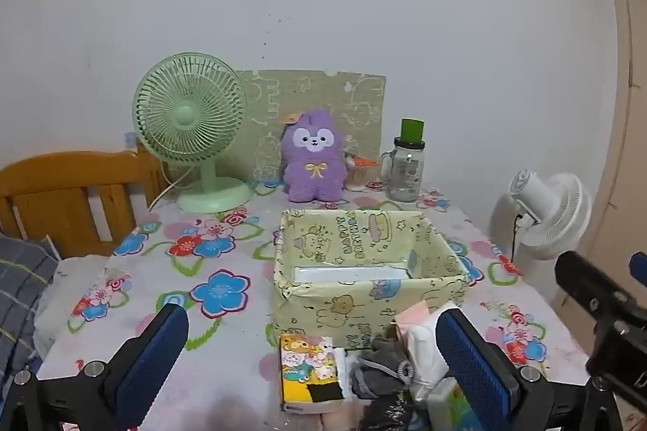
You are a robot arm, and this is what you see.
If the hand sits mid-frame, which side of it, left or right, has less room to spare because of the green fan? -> left
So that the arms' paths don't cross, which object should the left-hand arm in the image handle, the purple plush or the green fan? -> the green fan
